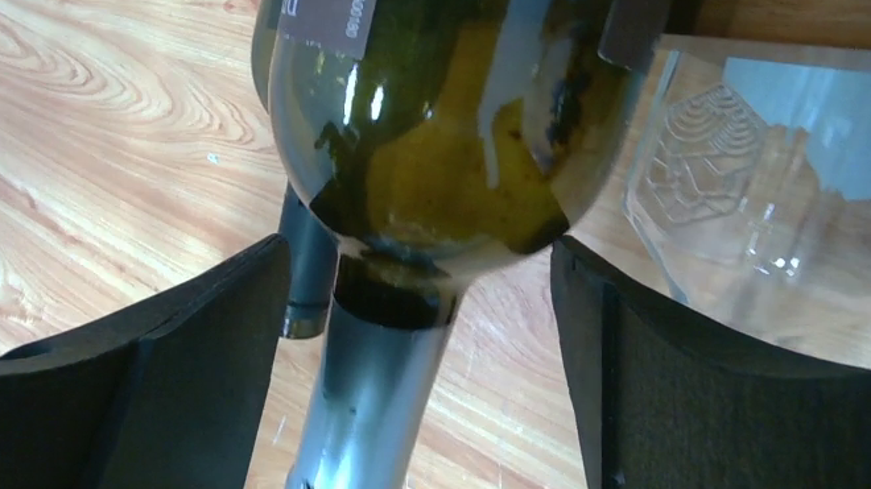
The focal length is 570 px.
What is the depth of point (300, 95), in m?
0.098
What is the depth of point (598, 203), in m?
0.261
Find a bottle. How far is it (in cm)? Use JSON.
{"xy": [453, 104], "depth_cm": 8.9}
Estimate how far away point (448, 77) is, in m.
0.088
